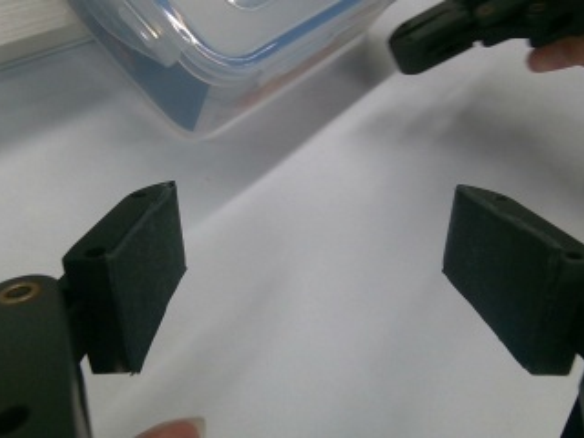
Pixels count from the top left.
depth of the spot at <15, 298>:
71 millimeters.
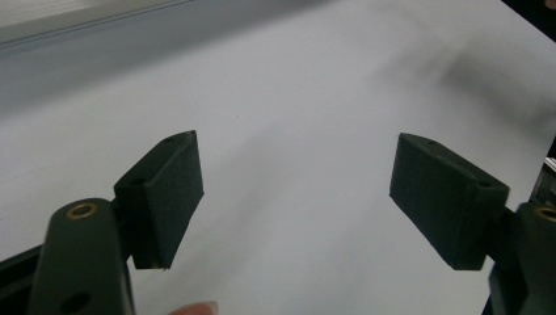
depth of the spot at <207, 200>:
162 millimeters.
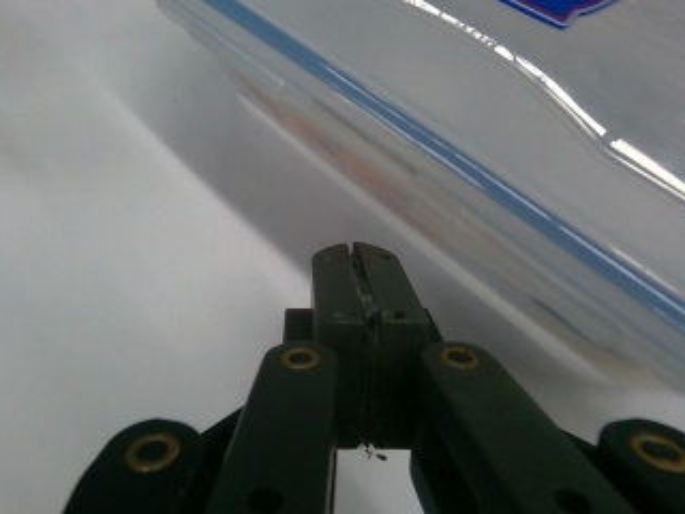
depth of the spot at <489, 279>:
157 millimeters.
